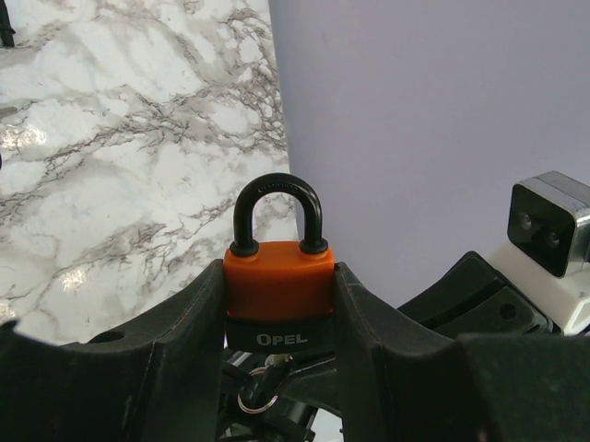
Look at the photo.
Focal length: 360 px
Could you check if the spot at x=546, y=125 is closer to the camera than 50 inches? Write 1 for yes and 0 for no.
1
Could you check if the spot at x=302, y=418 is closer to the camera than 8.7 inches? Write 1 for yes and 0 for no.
0
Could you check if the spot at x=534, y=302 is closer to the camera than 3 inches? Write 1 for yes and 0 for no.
0
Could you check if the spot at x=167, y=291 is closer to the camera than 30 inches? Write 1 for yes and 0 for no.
1
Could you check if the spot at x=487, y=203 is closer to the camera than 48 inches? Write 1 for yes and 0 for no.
1
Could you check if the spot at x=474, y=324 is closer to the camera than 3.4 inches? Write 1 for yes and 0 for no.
0
